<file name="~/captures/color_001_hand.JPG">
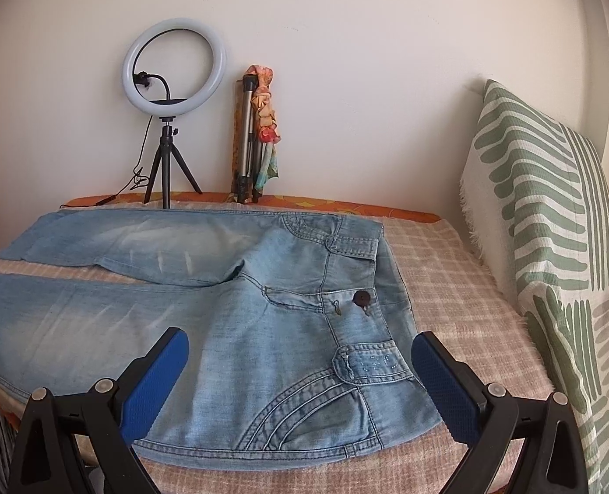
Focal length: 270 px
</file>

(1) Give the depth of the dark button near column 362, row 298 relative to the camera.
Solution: 35.4cm.
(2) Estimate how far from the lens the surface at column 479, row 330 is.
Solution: 33.1cm.
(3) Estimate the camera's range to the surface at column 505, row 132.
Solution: 44.7cm.
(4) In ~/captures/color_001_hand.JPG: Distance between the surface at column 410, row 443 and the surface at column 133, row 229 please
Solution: 59.5cm.
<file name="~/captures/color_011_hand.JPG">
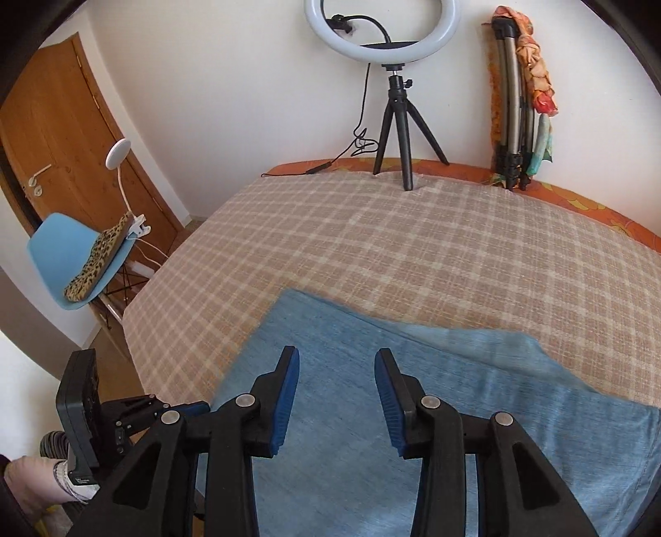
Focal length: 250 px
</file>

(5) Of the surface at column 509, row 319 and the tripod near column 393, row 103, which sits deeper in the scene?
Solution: The tripod near column 393, row 103.
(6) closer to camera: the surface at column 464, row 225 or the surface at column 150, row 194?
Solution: The surface at column 464, row 225.
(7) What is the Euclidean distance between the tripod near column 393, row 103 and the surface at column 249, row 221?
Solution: 36.1cm.
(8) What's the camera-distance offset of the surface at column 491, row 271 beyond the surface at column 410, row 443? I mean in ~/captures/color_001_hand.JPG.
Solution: 27.1cm.
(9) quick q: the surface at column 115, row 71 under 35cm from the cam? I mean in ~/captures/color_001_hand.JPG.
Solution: No.
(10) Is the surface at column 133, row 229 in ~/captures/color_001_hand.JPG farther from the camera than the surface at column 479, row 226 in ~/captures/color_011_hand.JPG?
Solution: Yes.
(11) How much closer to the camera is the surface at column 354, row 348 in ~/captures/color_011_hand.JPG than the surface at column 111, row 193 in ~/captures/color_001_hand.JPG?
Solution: 43.9cm.
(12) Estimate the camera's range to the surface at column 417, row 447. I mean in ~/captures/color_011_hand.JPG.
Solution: 6.3cm.
